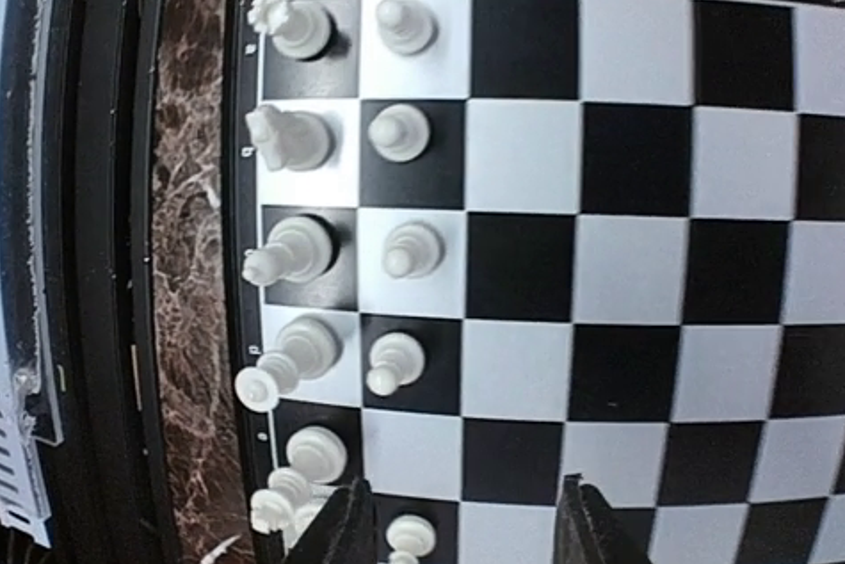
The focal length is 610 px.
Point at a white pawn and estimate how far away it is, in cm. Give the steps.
Position in the image: (395, 354)
Edge pixels: (395, 333), (395, 390)
Span in the image = 390 - 333 = 57 px
Actual span ~ 1.7 cm
Depth = focal length * actual span / span in the image = 610 * 1.7 / 57 = 18.2 cm
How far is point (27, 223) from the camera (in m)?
0.208
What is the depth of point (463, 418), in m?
0.178
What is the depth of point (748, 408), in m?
0.167
